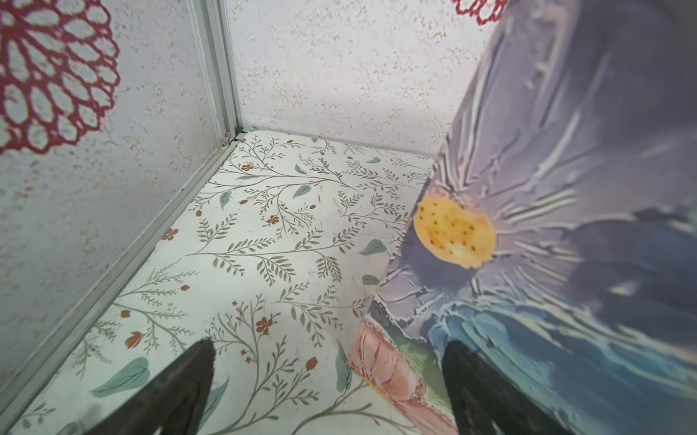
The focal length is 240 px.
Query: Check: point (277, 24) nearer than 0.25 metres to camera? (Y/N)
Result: N
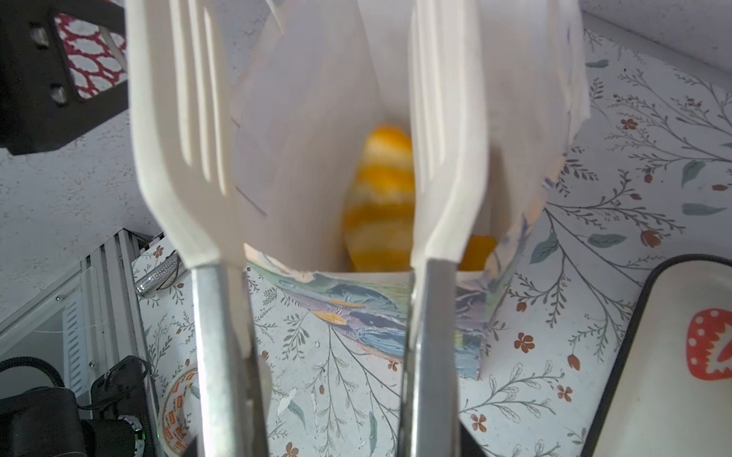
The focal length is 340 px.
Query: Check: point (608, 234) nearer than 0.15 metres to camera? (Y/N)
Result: N
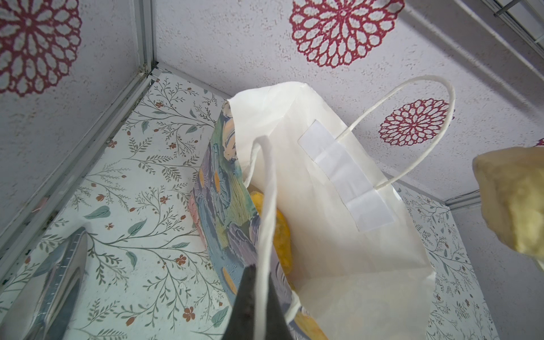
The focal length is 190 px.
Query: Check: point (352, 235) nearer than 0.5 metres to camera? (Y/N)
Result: Y
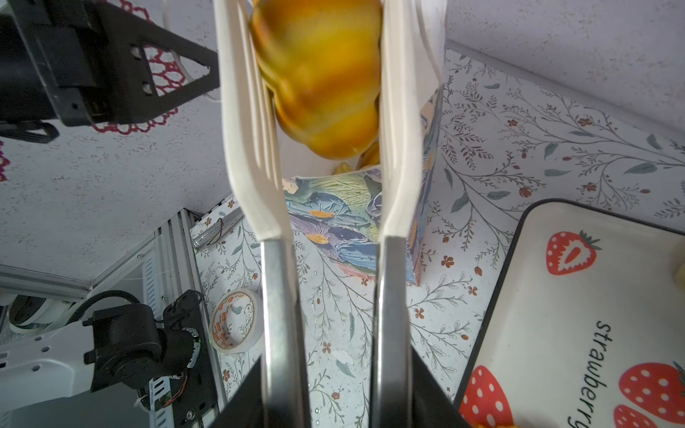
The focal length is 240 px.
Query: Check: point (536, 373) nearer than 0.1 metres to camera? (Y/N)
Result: N
